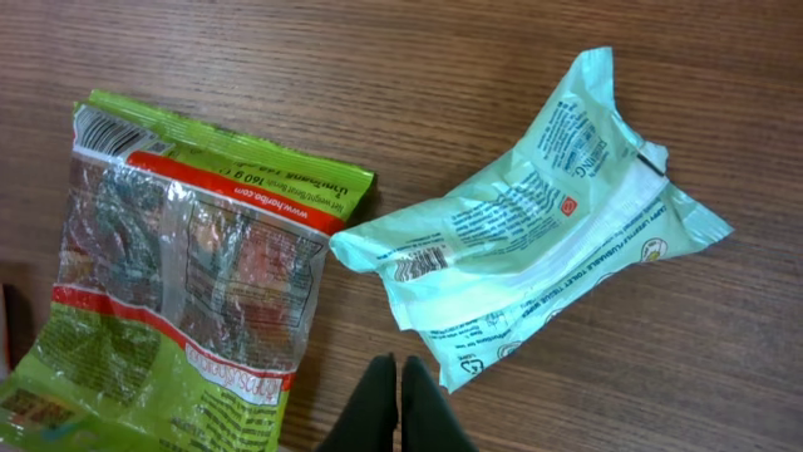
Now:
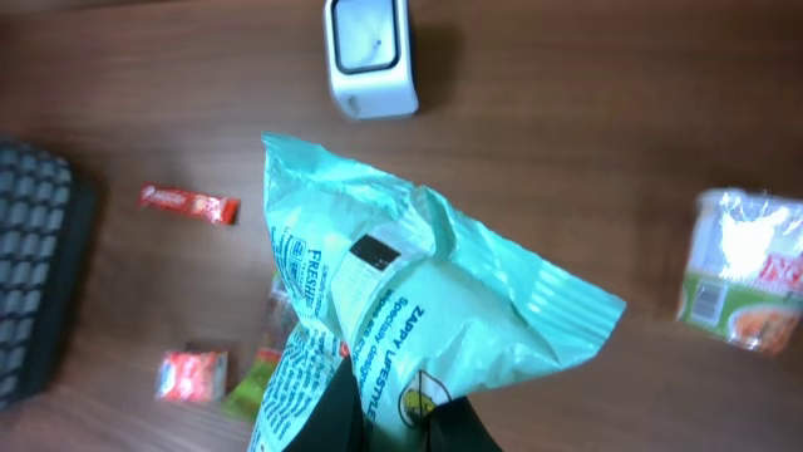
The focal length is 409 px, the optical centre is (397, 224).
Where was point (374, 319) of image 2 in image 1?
moved
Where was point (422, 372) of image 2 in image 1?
moved
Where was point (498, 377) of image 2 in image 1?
moved
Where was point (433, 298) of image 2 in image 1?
moved
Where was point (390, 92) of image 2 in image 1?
out of view
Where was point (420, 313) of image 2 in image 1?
moved
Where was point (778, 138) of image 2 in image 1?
out of view
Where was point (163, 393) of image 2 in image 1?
out of view
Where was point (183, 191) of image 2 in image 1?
out of view
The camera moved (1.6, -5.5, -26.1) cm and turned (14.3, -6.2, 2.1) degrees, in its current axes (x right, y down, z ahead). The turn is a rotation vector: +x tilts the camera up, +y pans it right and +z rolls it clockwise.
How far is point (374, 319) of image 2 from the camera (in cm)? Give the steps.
Match in image 1: it moved, so can't triangulate
Depth: about 7.6 cm
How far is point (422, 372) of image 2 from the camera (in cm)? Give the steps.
Match in image 1: it moved, so can't triangulate
Depth: about 7.0 cm
